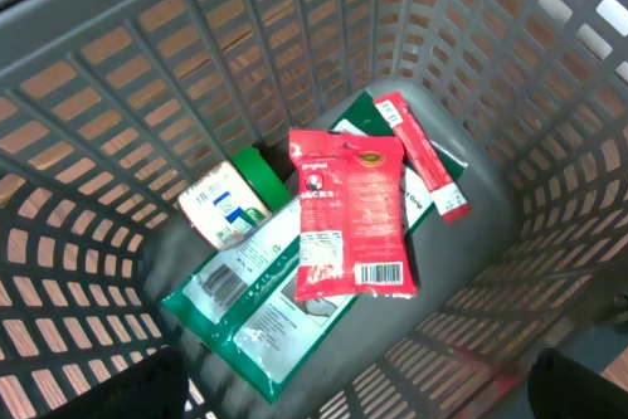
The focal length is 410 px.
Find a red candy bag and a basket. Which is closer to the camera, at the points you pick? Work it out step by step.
Red candy bag: pixel (354, 262), depth: about 37.0 cm
Basket: pixel (577, 93), depth: about 29.5 cm
Depths: 29.5 < 37.0
Closer to the camera: basket
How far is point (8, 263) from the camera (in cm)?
25.7
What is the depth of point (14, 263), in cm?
26.1
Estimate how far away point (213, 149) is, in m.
0.362
